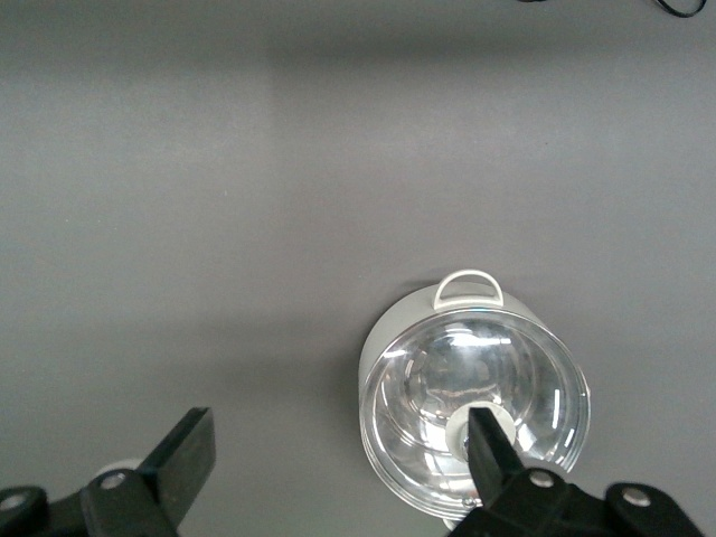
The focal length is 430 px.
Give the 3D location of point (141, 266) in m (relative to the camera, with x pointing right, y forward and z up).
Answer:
(-0.287, 0.563, 0.004)

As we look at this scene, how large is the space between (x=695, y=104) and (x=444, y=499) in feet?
1.800

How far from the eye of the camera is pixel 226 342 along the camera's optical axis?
0.579m

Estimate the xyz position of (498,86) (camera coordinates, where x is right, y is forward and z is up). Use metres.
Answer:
(0.165, 0.518, 0.221)

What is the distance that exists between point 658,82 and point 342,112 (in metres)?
0.380

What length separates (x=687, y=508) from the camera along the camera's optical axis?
0.610 m

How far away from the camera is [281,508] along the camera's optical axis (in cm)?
62.1

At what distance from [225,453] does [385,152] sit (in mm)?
466

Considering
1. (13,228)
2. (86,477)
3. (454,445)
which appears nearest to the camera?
(454,445)

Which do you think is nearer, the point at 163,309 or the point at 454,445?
the point at 454,445

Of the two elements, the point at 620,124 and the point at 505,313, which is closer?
the point at 505,313

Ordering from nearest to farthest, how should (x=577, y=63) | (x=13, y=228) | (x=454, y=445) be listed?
(x=454, y=445) → (x=577, y=63) → (x=13, y=228)

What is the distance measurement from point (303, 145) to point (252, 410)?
36.0 cm

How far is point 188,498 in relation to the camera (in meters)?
0.131

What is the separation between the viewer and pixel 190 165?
1.771ft

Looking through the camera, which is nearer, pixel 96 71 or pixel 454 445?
pixel 454 445

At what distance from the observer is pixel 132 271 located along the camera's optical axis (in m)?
0.564

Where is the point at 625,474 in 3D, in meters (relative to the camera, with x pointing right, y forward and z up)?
(0.373, 0.603, -0.288)

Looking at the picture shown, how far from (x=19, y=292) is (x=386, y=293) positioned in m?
0.489

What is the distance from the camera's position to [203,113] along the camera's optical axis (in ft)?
1.736

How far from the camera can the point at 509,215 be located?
0.544 metres

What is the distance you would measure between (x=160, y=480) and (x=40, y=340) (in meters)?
0.605

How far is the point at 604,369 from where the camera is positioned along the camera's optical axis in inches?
22.71
